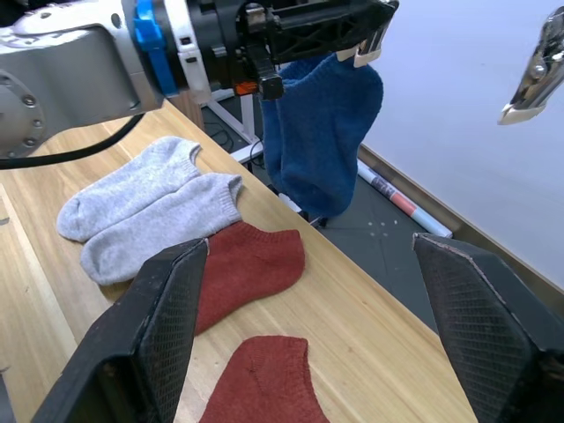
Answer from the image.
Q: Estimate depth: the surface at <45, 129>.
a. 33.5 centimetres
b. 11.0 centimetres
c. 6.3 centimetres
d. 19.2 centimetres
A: d
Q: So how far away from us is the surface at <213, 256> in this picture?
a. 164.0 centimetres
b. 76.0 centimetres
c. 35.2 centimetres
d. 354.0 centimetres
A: c
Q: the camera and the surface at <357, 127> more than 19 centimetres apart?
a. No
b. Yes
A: b
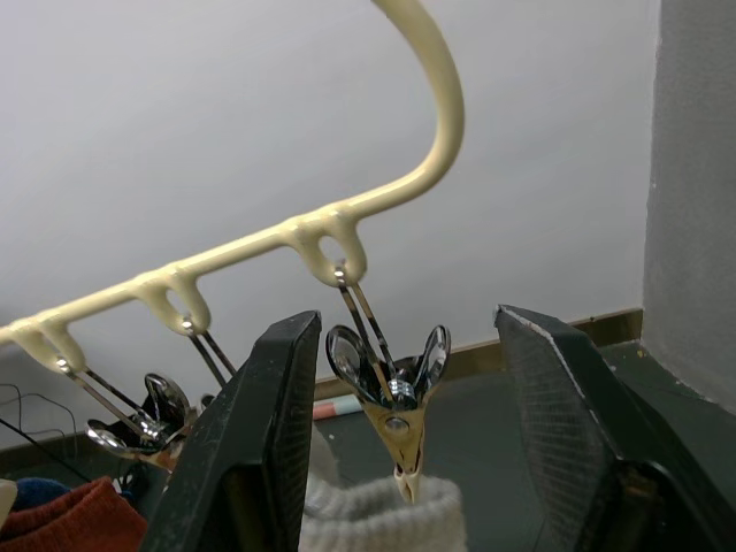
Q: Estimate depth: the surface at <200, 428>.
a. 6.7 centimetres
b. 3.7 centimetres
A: a
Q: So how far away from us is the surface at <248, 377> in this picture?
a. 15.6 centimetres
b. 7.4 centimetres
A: b
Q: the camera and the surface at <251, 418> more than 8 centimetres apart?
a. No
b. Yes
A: a
